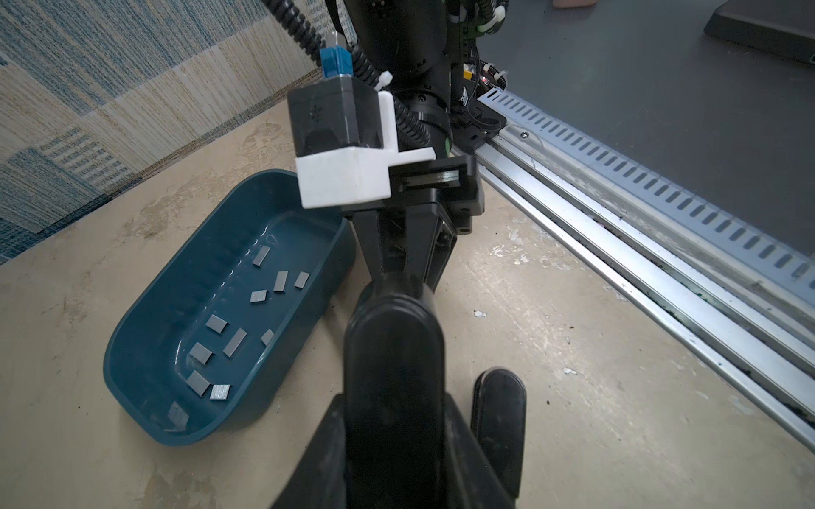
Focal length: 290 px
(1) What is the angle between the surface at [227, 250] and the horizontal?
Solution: 83°.
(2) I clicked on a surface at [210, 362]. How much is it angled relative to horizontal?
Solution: 6°.
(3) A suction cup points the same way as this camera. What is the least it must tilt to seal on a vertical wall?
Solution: 59°.
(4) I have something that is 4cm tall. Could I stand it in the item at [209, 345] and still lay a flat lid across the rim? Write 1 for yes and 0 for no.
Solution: 1
